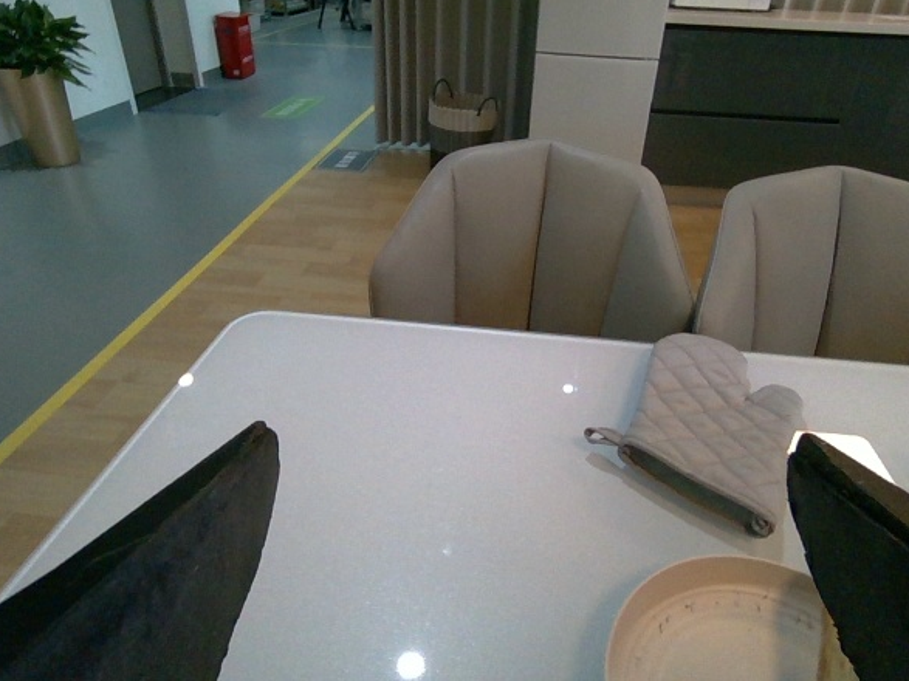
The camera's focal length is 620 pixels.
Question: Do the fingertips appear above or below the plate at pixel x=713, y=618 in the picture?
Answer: above

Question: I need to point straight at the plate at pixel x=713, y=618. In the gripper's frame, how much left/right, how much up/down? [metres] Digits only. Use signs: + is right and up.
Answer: 0.161, -0.330

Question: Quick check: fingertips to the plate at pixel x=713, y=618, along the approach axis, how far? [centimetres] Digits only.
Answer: 19.1

